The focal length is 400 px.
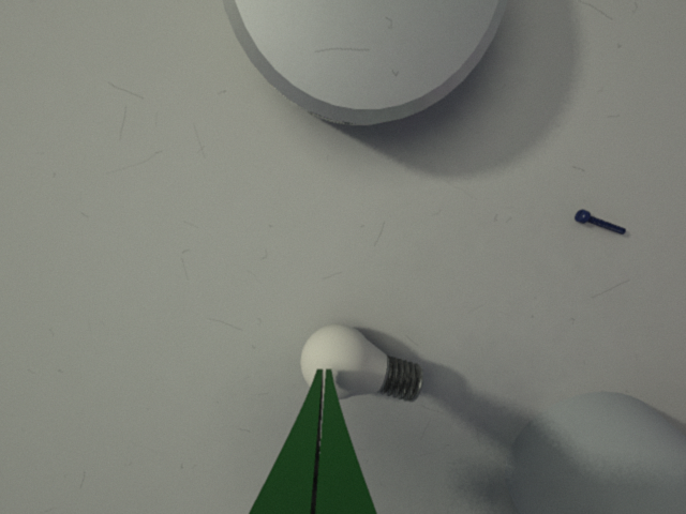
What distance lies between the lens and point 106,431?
192mm

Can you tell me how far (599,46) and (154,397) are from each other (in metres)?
0.239

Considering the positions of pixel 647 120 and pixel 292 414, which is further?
pixel 292 414

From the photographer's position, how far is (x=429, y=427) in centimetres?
20.1

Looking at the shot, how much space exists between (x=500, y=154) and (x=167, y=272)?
0.481ft

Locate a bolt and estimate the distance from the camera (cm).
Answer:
(586, 216), 16.5 cm

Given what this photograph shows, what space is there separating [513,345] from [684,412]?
0.104m

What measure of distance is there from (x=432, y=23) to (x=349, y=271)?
0.318 ft

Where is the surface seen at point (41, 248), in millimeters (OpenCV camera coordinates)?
(-124, -3, 164)

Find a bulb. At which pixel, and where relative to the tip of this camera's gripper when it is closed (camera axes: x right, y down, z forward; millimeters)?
(358, 365), offset (13, -1, 9)

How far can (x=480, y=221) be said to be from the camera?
0.170 m

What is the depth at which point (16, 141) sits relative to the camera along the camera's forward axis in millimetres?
151

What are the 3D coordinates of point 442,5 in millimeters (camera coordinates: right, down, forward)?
(28, -72, 113)

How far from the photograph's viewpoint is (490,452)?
20.7 centimetres

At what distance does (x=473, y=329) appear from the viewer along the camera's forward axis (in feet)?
0.607

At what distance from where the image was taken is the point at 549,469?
0.589ft

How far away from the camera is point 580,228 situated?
17.3 centimetres

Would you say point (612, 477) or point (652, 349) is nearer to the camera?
point (612, 477)
